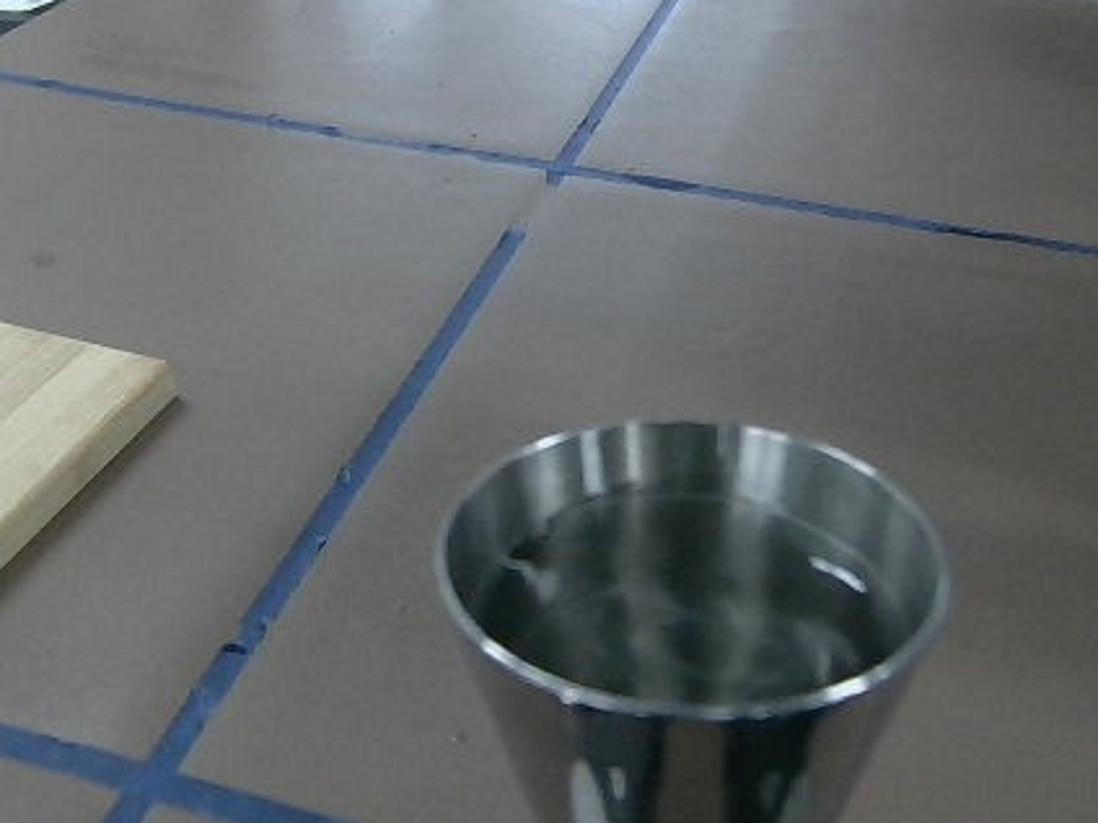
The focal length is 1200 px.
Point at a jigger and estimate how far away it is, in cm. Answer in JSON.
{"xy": [697, 606], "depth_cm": 14.7}
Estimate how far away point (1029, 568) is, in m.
0.415
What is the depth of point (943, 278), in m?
0.572
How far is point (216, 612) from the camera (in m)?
0.389
